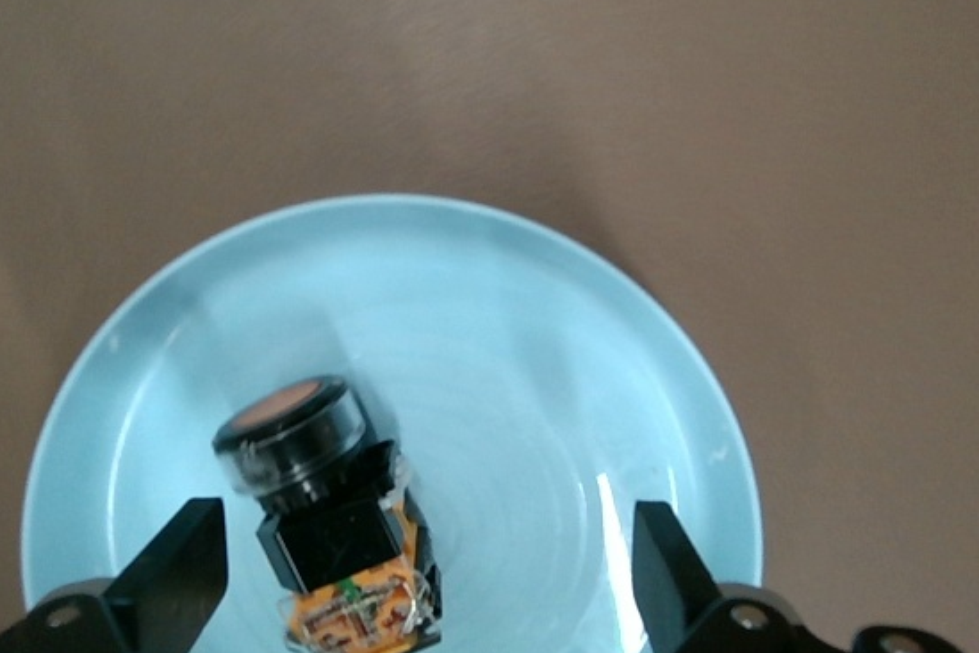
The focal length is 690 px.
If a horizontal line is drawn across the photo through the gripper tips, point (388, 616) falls below it.
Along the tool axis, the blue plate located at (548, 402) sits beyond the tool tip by 2 centimeters.
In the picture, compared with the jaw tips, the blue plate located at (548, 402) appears higher.
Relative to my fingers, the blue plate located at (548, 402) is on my right.
